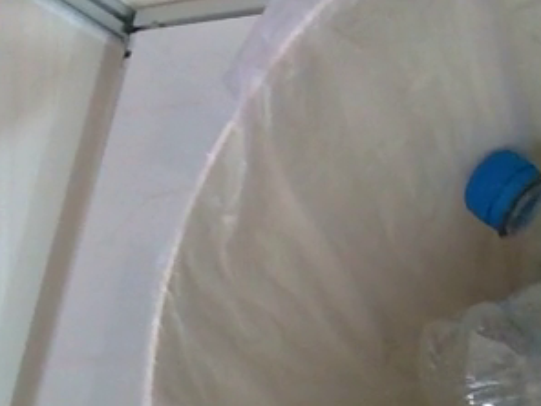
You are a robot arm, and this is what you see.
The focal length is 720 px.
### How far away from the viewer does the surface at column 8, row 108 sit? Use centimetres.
78.3 centimetres

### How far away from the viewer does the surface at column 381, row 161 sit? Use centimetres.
26.5 centimetres

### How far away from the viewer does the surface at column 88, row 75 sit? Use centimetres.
85.6 centimetres

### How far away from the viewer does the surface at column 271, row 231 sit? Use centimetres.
24.6 centimetres

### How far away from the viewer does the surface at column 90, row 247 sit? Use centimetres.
75.4 centimetres

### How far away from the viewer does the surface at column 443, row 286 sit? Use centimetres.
31.2 centimetres

